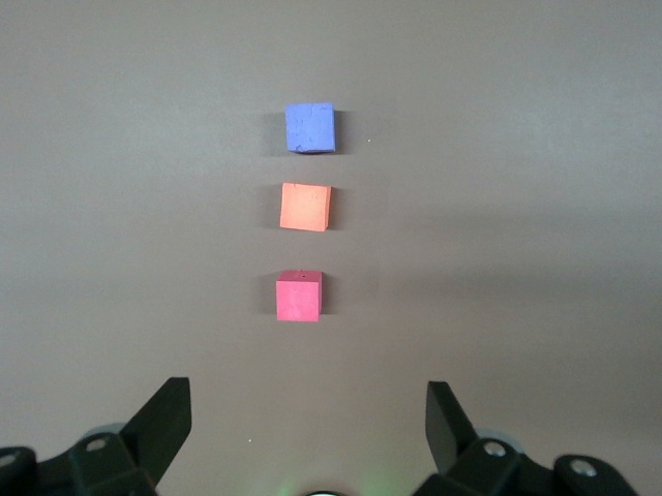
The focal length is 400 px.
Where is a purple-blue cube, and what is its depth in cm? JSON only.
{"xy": [310, 128], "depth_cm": 52.0}
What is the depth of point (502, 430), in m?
0.658
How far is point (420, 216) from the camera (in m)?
0.595
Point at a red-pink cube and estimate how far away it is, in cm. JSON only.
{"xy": [299, 296], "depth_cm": 56.8}
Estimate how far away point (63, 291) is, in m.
0.644
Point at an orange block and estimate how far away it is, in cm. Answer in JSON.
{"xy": [306, 207], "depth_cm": 53.9}
